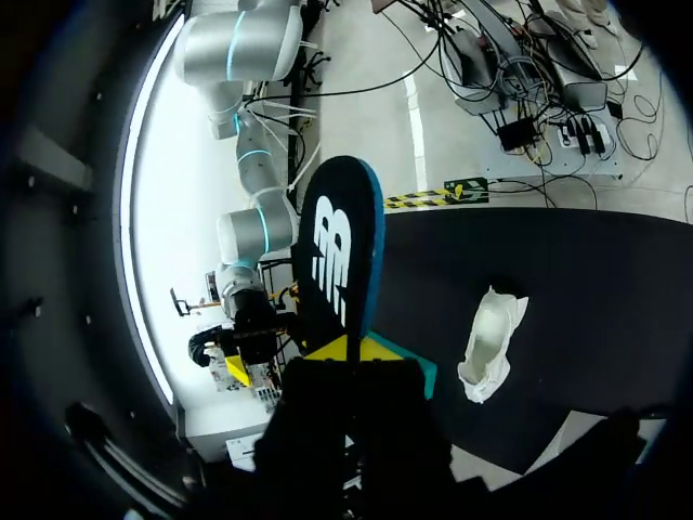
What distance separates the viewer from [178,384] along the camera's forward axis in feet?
7.521

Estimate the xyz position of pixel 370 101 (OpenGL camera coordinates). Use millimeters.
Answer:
(173, 1372, -1703)

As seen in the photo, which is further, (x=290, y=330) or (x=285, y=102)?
(x=285, y=102)

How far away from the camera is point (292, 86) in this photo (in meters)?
2.795

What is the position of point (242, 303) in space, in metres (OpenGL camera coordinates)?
(-0.176, -0.079, -0.332)

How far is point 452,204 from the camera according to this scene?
1.256 metres

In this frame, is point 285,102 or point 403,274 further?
point 285,102

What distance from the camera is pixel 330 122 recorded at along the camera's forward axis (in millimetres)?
2278

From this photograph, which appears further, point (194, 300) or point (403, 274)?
point (194, 300)

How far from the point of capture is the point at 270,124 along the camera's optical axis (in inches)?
112.89

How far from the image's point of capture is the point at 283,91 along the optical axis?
2718mm

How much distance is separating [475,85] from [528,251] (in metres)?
0.814

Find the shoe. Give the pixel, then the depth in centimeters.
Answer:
(486, 341), 35.3 centimeters

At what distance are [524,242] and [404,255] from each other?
1.114 feet

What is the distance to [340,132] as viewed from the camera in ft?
7.047

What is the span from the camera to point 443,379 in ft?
1.751

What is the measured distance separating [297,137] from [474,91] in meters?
2.924

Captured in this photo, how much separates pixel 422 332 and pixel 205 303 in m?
2.176
